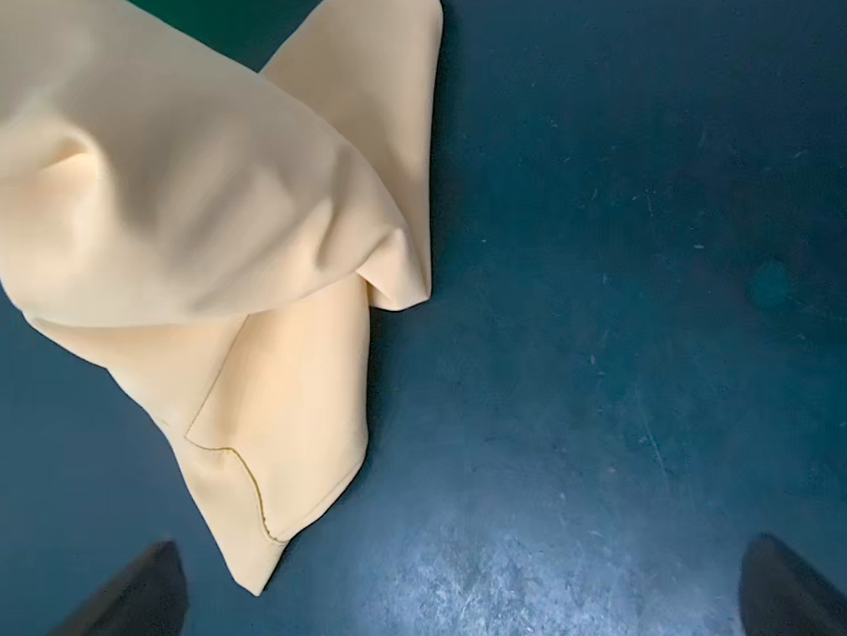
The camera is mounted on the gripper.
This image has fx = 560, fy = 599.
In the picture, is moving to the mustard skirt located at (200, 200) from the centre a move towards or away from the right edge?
away from

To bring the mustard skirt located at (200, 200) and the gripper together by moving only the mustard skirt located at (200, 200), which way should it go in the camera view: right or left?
right

